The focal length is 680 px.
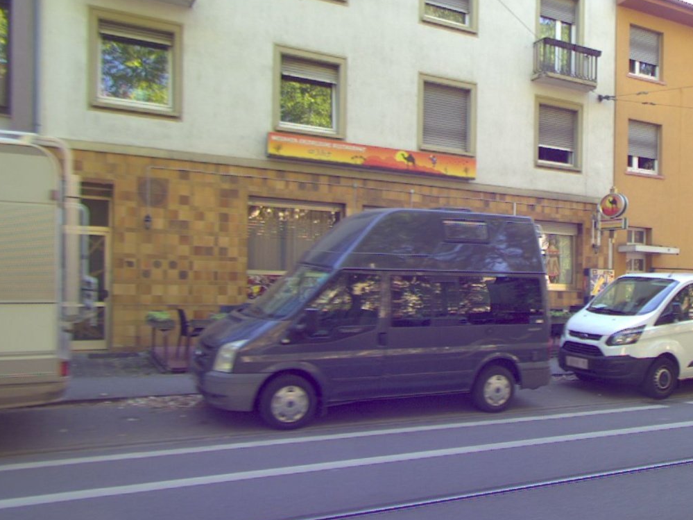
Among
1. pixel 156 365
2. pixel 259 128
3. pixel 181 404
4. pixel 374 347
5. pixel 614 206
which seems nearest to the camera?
pixel 374 347

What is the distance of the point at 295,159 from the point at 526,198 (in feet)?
21.0

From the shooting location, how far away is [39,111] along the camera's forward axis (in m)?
14.2

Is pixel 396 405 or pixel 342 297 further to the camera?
pixel 342 297

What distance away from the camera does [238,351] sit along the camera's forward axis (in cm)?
808

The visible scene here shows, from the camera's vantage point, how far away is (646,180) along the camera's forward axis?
65.3 feet

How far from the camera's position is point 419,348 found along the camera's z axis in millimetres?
8780

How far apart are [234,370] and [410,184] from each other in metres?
9.75

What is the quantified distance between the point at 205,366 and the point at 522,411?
13.7 feet

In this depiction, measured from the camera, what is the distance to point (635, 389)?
34.8 feet

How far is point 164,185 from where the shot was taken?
48.8 feet

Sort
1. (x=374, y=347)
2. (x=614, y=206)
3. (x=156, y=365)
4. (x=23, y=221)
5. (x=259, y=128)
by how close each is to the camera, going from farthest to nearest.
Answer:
1. (x=614, y=206)
2. (x=259, y=128)
3. (x=156, y=365)
4. (x=374, y=347)
5. (x=23, y=221)

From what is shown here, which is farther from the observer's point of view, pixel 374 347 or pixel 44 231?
pixel 374 347

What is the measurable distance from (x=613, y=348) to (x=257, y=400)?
5.66 meters

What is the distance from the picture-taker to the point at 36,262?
7175mm

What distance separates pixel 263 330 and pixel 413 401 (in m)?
2.66

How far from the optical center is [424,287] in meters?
8.81

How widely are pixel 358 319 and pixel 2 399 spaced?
405 centimetres

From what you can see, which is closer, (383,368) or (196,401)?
(383,368)

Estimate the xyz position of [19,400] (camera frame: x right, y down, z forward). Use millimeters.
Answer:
(-3087, 1315, 7157)

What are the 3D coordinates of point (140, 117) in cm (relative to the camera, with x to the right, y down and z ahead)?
(-404, -274, 1483)

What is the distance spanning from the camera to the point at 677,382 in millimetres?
11320

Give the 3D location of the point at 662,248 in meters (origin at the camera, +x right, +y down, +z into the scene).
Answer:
(9.40, -0.36, 19.18)
